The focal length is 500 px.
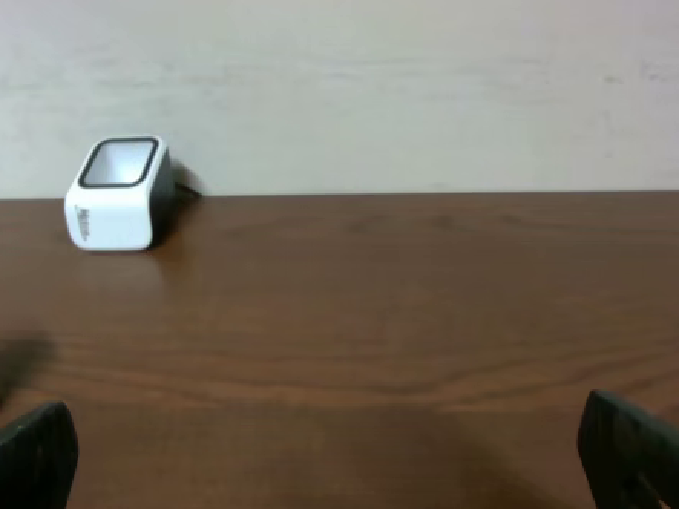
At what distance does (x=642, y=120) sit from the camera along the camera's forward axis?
0.55 metres

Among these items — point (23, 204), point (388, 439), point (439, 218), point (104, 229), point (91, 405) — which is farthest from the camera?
point (23, 204)

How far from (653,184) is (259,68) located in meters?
0.47

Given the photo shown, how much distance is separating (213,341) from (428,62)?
36.7cm

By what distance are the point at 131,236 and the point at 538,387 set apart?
389 millimetres

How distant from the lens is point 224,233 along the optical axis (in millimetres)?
528

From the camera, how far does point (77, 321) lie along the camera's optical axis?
40.1 cm

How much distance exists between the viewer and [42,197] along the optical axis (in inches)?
24.99

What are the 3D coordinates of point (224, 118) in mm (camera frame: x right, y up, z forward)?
(-134, 157, 574)

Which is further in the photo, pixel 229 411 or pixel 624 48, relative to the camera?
pixel 624 48

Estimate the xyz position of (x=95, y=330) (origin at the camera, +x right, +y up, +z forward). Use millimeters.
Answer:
(-196, -61, 391)

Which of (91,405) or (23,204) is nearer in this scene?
(91,405)

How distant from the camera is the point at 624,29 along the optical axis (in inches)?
20.13

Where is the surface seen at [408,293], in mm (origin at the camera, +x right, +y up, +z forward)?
(58, -33, 425)

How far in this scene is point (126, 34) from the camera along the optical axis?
533 millimetres

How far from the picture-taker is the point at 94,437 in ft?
0.98

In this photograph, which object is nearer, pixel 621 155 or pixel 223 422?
pixel 223 422

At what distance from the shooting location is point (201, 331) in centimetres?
38.6

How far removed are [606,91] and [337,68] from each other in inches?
11.33

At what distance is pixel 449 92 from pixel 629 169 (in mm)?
228

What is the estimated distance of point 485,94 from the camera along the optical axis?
0.55 m

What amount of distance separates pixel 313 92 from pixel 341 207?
132 mm

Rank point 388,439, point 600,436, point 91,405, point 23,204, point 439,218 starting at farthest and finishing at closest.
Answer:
1. point 23,204
2. point 439,218
3. point 91,405
4. point 388,439
5. point 600,436
